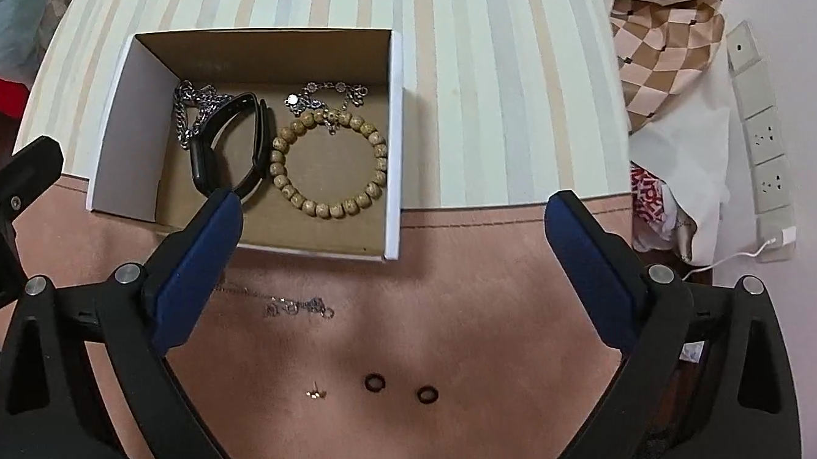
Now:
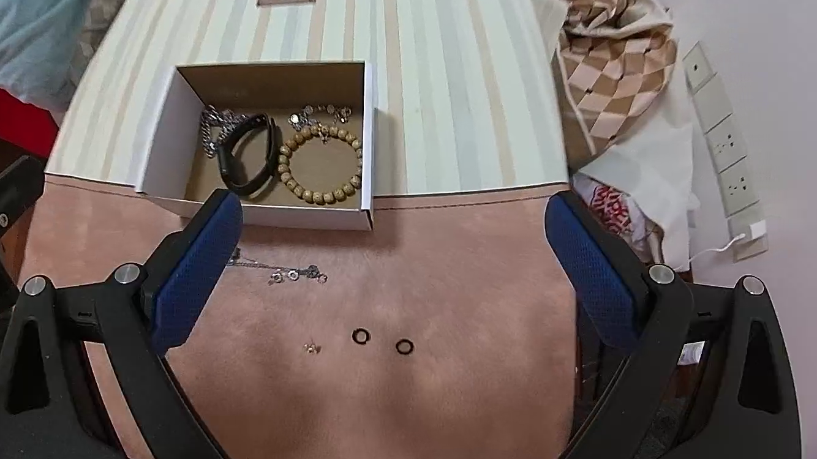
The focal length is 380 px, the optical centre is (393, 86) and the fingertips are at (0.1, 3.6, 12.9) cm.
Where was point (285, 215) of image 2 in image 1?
[280, 232]
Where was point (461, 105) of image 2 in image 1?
[511, 86]
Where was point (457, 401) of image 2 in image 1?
[485, 451]
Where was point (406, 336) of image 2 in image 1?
[430, 383]
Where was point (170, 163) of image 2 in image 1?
[134, 155]
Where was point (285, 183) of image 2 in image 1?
[280, 189]
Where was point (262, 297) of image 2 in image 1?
[254, 331]
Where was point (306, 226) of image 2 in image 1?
[307, 248]
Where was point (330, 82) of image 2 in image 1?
[342, 54]
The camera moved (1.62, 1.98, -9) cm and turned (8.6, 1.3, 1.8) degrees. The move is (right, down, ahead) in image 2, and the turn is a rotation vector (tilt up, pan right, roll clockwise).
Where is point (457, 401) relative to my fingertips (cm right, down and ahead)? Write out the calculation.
In image 1: (485, 451)
Lens distortion: too large to triangulate
Depth ≈ 21.2 cm
Right of the camera ≈ 4.9 cm
Down from the camera ≈ 24.1 cm
From the fingertips = (right, down, depth) − fingertips = (4.9, 24.1, 21.2) − (0.1, 3.6, 12.9) = (4.8, 20.5, 8.3) cm
Would the fingertips close on that exact spot? no
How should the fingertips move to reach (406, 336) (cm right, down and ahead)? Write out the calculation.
In image 1: (430, 383)
Lens distortion: too large to triangulate
Depth ≈ 24.4 cm
Right of the camera ≈ 1.0 cm
Down from the camera ≈ 19.2 cm
From the fingertips = (right, down, depth) − fingertips = (1.0, 19.2, 24.4) − (0.1, 3.6, 12.9) = (0.9, 15.6, 11.5) cm
Would the fingertips close on that exact spot? no
